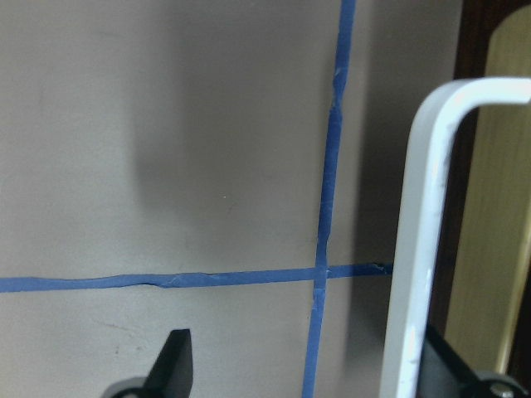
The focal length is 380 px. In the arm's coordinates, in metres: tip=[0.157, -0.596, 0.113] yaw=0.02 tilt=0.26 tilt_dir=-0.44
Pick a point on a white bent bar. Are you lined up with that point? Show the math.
White bent bar: pixel (415, 249)
Where the gripper would land: (246, 244)
Error right in the image ~ 0.047 m
Error up in the image ~ 0.038 m
Image right, in the arm's axes = (cos(yaw), sin(yaw)) = (cos(0.02), sin(0.02)) = (1.000, 0.020)
Image up, in the arm's axes = (-sin(yaw), cos(yaw)) = (-0.020, 1.000)
Move = error right * image right + error up * image up = 0.047 * (1.000, 0.020) + 0.038 * (-0.020, 1.000) = (0.046, 0.039) m
Target = tip + move = (0.157, -0.596) + (0.046, 0.039) = (0.203, -0.557) m
Distance to move = sqrt(0.046**2 + 0.039**2) = 0.060 m
Lined up (within 0.02 m)? 0.060 >= 0.02, so no
